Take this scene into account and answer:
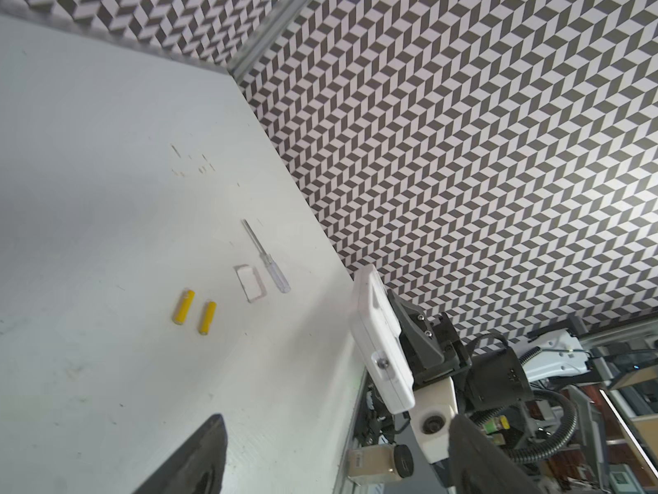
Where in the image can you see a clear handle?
(267,258)

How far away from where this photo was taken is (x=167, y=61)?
0.532 metres

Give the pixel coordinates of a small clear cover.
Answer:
(250, 282)

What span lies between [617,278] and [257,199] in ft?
2.830

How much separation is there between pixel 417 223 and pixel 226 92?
1.808 feet

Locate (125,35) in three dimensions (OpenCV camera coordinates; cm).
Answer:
(-32.5, -31.3, 48.1)

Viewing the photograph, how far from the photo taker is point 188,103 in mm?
537

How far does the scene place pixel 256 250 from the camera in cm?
50.9

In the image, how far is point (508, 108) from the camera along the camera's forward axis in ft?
2.024

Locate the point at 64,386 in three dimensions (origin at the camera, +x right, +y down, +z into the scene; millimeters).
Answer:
(-226, 112, 232)

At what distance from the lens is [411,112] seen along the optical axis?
673 mm

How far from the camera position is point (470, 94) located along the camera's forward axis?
0.630 metres

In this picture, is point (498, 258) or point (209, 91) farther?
point (498, 258)

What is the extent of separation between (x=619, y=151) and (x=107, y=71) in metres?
0.933

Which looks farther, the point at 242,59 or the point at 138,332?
the point at 242,59

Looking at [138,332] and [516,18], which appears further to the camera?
[516,18]

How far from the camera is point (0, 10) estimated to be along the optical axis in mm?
346

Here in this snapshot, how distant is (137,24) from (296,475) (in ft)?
2.262

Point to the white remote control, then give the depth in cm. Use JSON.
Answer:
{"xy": [378, 338], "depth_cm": 18.6}

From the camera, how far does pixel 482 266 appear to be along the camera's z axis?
0.738m
